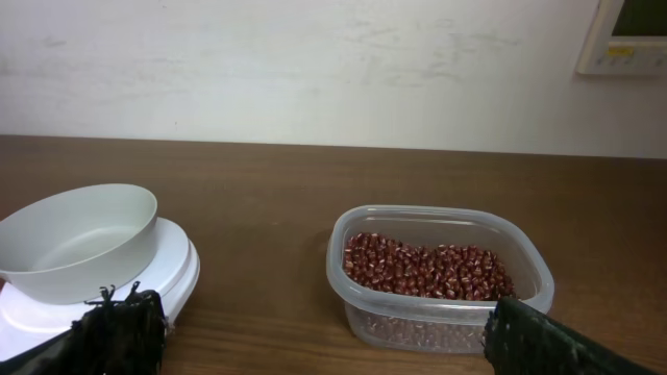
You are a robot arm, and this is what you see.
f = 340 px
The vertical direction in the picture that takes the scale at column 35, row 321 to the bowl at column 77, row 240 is up.
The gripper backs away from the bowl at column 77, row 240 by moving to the right.
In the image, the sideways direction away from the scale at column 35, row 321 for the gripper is right.
